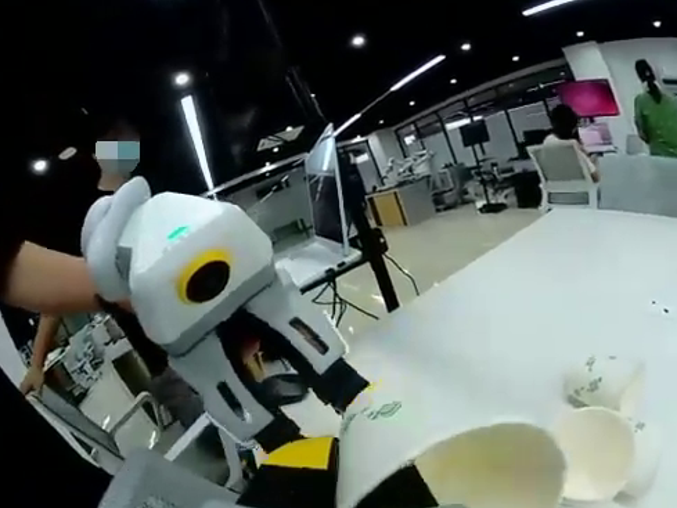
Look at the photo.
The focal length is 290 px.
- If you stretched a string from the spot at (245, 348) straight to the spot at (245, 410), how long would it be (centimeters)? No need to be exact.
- around 5 centimeters
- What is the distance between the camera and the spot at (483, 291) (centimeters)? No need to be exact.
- around 54 centimeters
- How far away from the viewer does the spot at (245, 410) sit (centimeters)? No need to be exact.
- around 13 centimeters
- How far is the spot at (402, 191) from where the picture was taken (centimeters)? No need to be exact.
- around 451 centimeters
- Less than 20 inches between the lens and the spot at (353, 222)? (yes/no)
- no
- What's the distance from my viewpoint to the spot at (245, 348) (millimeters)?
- around 174 millimeters
